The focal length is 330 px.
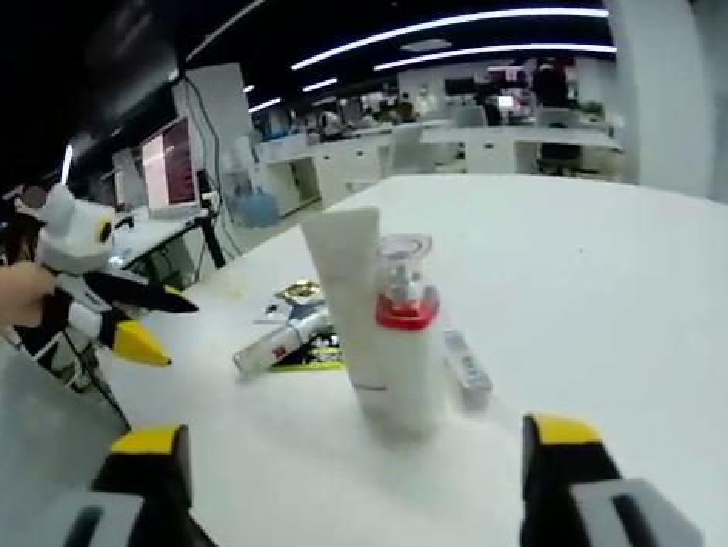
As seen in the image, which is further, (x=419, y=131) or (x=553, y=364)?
(x=419, y=131)

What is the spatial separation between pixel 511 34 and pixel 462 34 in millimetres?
900

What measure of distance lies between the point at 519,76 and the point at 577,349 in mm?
4890

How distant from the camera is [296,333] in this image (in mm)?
376

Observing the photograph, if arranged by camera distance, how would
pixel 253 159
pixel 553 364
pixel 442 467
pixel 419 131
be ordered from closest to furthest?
pixel 442 467
pixel 553 364
pixel 419 131
pixel 253 159

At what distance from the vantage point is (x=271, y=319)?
460mm

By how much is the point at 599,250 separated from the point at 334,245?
0.484m

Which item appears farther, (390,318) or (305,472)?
(305,472)

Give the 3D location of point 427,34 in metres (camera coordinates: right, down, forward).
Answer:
(1.152, -4.257, 4.521)

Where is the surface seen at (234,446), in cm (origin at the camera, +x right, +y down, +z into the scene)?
(-12.5, 16.7, 26.3)

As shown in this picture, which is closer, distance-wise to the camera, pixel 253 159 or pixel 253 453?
pixel 253 453

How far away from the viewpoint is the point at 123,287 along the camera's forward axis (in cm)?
26.2

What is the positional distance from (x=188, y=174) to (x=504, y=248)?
689 mm

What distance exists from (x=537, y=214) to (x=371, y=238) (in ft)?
1.878

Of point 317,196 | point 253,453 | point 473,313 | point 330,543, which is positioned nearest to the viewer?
point 330,543

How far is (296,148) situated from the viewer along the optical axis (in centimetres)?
357.9

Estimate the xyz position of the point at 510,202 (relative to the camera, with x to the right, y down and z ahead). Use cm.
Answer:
(36.3, -17.7, 73.0)

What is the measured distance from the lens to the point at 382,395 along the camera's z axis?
0.887 ft

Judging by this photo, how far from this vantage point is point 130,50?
1.484ft

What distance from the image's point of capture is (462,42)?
449.7 centimetres

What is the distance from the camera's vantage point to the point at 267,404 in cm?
31.1

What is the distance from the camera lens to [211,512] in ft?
0.639

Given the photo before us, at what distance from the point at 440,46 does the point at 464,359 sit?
241.12 inches
